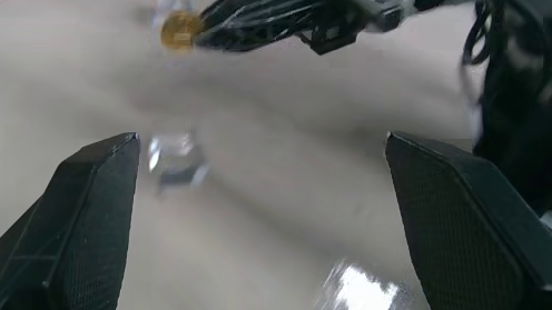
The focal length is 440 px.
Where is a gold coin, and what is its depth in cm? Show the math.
Position in the image: (184, 26)
Opposite edges: (183, 11), (183, 49)
Span in pixels = 49 − 11 = 38 px
Physical span ≈ 2.2 cm
Depth = focal length × physical span / span in pixels = 440 × 2.2 / 38 = 25.5 cm
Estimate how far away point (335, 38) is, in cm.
24.6
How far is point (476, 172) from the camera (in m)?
0.070
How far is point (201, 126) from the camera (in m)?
0.301
